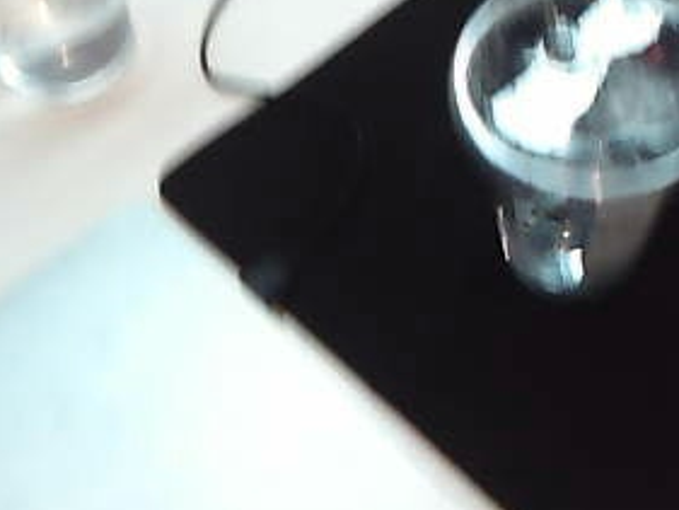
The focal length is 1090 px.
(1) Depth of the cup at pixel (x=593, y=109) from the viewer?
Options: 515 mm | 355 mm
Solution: 355 mm
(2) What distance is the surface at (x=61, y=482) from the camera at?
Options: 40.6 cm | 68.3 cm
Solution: 40.6 cm
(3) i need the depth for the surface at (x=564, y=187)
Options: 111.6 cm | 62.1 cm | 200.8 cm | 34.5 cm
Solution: 34.5 cm
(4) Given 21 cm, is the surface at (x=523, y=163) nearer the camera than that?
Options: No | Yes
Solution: No
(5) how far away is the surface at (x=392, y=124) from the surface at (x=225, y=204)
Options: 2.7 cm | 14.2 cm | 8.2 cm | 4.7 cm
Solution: 8.2 cm
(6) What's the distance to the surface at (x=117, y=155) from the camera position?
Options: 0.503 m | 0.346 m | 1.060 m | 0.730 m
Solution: 0.503 m
